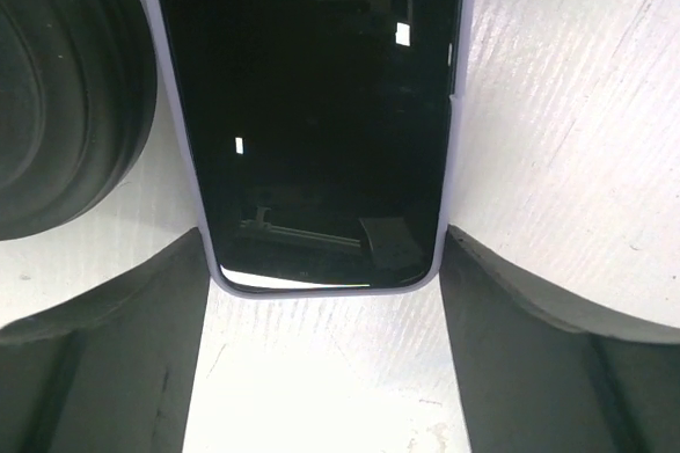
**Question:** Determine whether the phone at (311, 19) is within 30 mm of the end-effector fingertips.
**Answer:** No

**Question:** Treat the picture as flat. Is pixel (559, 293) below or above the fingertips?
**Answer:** Below

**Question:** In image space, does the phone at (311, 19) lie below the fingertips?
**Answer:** No

